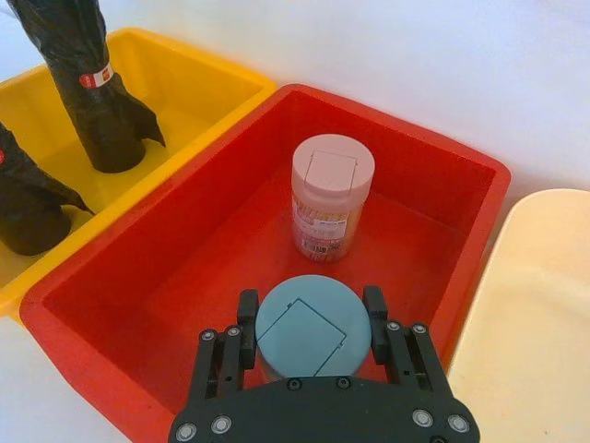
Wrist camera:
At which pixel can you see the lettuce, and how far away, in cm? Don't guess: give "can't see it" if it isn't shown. can't see it
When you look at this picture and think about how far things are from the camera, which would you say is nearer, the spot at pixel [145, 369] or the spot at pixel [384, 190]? spot at pixel [145, 369]
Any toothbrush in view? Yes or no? no
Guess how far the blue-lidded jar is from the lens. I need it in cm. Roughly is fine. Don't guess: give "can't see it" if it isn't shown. 14
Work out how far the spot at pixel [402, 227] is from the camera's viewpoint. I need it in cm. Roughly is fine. 29
